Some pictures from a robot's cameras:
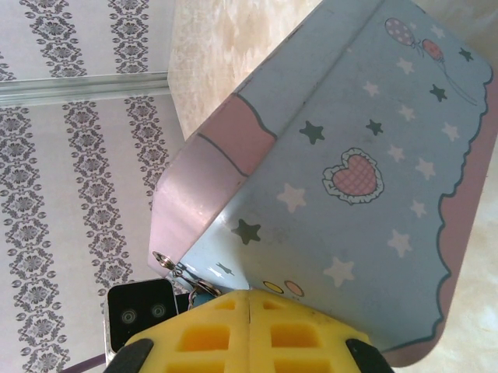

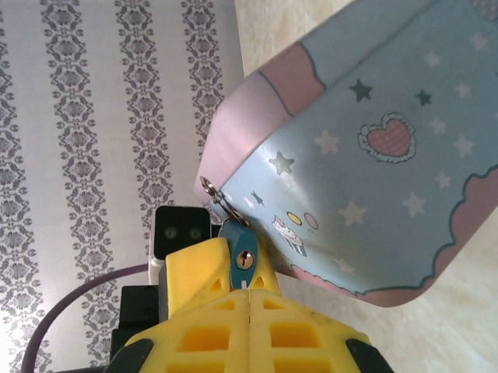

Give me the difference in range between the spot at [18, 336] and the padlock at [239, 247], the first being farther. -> 44.6 cm
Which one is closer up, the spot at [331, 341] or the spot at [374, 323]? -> the spot at [331, 341]
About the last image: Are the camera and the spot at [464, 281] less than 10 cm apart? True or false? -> false
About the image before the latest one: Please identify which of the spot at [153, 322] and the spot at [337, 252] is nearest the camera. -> the spot at [337, 252]
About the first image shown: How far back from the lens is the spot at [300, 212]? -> 7.3 cm
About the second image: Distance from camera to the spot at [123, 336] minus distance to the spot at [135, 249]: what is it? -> -46.2 cm
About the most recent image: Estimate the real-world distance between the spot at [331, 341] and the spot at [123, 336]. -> 13.7 cm
